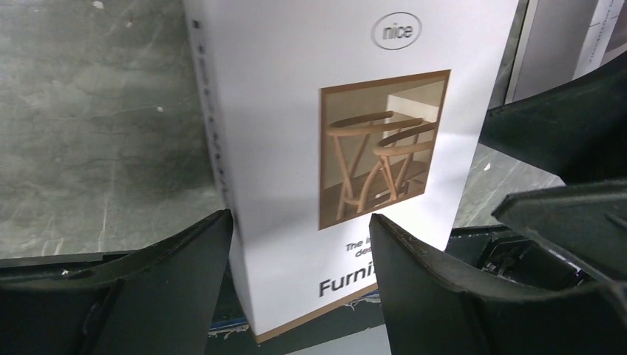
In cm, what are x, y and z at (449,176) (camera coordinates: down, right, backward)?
(-0.2, 8.8, -20.4)

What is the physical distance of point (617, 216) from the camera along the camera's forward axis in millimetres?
118

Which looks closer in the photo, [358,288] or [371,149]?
[371,149]

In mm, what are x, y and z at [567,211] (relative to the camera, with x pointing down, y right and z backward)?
(12, 98, -122)

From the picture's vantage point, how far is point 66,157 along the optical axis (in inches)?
5.44

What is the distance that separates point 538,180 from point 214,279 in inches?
16.31

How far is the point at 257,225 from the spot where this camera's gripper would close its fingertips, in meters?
0.020

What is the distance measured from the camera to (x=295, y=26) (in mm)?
115

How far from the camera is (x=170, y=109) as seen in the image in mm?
149

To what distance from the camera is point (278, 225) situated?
156 millimetres

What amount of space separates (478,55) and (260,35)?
0.393 ft

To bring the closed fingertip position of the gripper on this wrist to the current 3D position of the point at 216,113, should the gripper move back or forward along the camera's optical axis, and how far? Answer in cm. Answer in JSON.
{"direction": "back", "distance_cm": 2.9}

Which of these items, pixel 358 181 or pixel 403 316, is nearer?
pixel 403 316

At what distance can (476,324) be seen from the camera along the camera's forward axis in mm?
54

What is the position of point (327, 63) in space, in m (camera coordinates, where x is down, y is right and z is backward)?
(-0.046, 0.006, -0.128)

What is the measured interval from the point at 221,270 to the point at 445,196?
5.95 inches

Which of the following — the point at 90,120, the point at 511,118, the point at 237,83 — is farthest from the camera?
the point at 511,118

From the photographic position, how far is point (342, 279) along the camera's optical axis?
0.662ft

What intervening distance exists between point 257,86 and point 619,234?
5.90 inches

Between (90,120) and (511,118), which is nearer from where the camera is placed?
(90,120)

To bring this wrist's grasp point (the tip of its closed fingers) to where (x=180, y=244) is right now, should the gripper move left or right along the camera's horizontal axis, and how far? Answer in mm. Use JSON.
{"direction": "left", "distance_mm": 35}

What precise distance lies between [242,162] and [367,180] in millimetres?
70

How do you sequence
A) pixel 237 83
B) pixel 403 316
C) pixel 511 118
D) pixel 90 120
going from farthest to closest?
1. pixel 511 118
2. pixel 90 120
3. pixel 237 83
4. pixel 403 316

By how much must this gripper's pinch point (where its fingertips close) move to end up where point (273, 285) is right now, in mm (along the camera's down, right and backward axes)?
(40, -16, -25)

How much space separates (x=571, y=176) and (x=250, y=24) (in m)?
0.215

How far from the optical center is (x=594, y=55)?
224 mm

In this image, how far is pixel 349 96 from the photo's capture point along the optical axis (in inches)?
5.51
